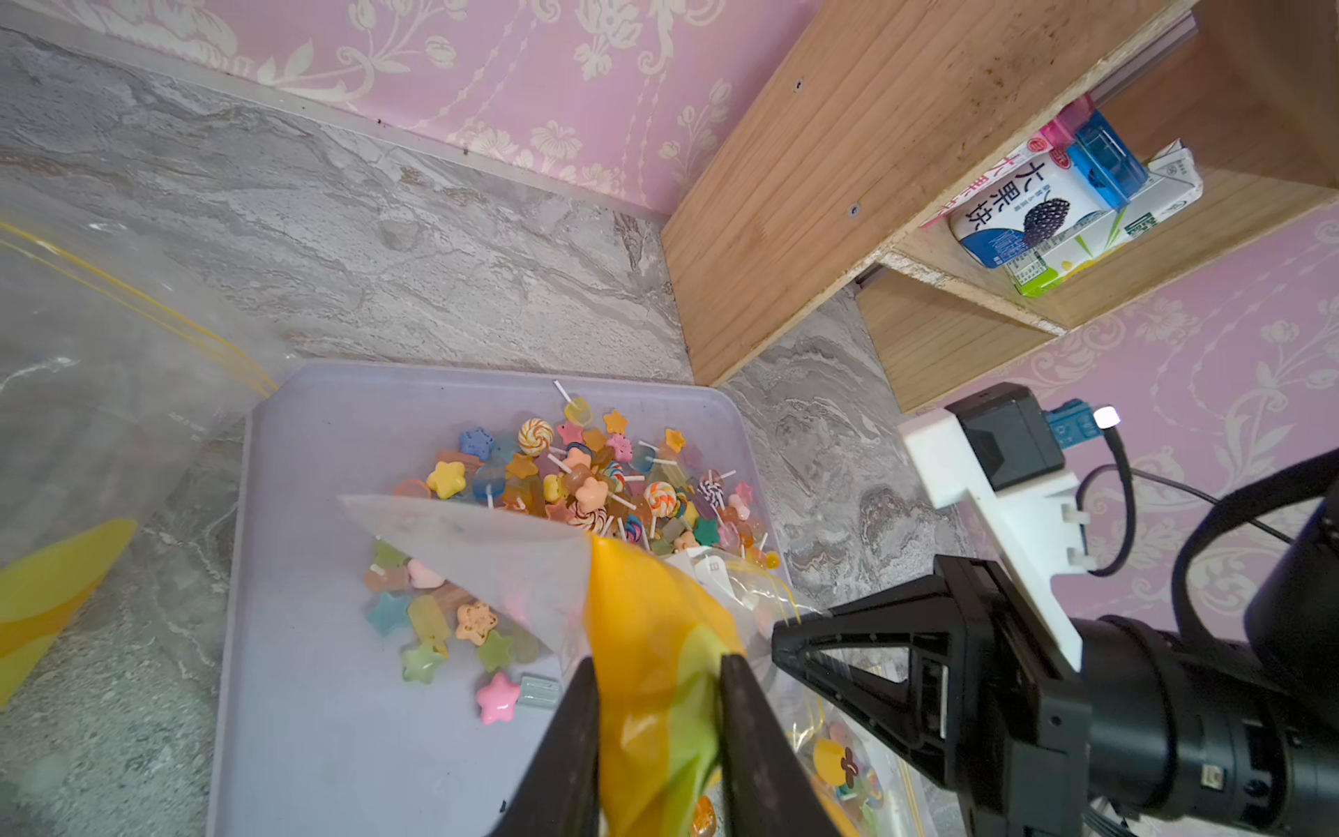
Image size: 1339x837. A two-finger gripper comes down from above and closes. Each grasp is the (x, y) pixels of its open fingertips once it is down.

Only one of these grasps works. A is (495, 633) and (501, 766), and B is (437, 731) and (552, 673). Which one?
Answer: B

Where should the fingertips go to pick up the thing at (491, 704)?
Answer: [[494, 746], [501, 651]]

